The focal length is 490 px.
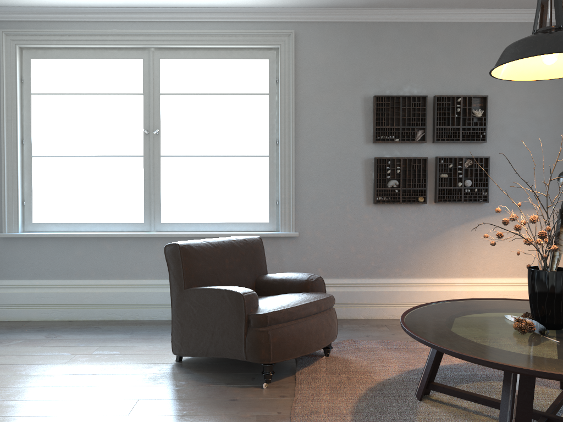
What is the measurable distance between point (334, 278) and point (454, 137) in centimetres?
165

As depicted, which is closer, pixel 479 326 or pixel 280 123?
pixel 479 326

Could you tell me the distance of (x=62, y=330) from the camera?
399 centimetres

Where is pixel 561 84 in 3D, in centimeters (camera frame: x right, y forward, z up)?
(251, 437, 111)

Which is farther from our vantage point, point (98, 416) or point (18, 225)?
point (18, 225)

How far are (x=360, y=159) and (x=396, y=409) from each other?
2.39 m

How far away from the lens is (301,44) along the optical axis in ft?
14.2

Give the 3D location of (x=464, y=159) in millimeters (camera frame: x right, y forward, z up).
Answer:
(1611, 4297, 430)

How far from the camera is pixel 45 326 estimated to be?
4.11 m

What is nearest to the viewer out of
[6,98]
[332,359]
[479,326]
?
[479,326]

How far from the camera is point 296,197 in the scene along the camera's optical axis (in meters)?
4.36

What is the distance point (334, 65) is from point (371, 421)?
120 inches

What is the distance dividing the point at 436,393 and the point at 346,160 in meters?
2.25

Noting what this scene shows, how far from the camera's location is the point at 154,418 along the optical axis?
2.39 metres

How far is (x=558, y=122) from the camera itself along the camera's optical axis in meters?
4.38

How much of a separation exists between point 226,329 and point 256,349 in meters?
0.23

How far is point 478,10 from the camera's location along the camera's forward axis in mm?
4278

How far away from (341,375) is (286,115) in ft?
7.62

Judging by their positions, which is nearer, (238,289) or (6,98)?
(238,289)

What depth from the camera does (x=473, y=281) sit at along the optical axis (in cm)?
438

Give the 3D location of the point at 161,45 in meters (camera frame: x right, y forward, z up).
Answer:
(-1.06, 4.30, 1.44)

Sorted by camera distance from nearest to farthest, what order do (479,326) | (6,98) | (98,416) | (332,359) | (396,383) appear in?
(479,326)
(98,416)
(396,383)
(332,359)
(6,98)

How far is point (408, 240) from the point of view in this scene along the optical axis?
14.4 feet
